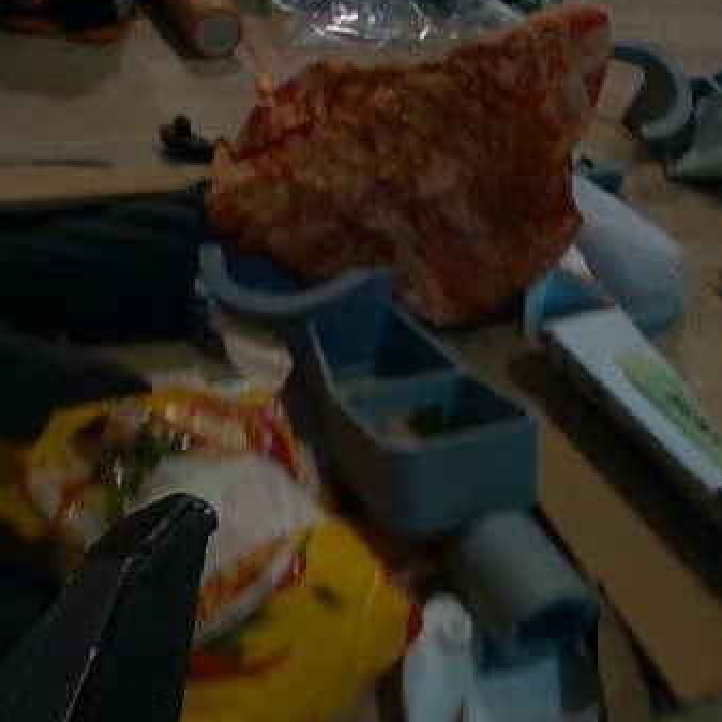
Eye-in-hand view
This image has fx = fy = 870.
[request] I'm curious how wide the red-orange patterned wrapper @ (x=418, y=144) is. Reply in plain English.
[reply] To fit around the red-orange patterned wrapper @ (x=418, y=144), the fingers should spread 12.8cm.
